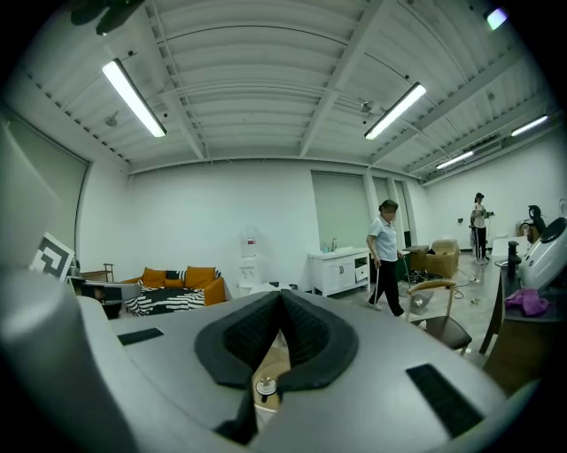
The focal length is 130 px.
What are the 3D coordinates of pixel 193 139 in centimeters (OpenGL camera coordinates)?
(-137.4, 131.7, -165.0)

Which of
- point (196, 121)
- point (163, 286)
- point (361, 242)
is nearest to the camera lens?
point (196, 121)

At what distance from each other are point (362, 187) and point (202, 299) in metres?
3.986

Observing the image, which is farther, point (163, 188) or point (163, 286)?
point (163, 188)

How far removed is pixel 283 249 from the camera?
233.8 cm

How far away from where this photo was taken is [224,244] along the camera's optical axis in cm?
216.0

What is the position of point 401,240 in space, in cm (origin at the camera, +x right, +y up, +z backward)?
(323.6, -44.1, -289.9)

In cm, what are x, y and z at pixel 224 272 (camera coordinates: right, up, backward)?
(-97.1, -81.5, -208.9)

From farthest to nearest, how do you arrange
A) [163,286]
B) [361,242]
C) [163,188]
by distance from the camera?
1. [361,242]
2. [163,188]
3. [163,286]

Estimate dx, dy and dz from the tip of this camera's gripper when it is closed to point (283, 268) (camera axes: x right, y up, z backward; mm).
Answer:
(24, -732, -2177)

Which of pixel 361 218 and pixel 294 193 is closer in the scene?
pixel 294 193

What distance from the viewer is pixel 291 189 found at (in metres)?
2.544

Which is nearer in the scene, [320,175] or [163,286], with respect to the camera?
[163,286]

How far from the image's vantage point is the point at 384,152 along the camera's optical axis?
2.400 metres

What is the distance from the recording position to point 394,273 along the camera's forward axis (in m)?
1.262

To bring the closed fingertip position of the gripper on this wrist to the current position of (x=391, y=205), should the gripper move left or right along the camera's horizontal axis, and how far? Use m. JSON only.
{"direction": "right", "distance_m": 1.297}

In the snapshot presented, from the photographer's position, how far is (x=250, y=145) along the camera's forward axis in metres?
2.289

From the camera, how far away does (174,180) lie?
2.141m

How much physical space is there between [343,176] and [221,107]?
2833 mm

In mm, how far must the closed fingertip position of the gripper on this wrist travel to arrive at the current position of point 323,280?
2081

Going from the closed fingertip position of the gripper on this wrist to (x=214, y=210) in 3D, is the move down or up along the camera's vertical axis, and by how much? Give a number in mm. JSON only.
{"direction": "up", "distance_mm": 298}

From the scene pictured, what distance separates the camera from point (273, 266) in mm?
2258

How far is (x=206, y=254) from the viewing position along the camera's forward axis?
2076 millimetres

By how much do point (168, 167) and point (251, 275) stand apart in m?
2.708

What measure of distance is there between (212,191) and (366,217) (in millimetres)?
3413

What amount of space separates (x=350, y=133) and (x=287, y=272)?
2.814 m

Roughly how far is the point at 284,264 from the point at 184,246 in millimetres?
1792
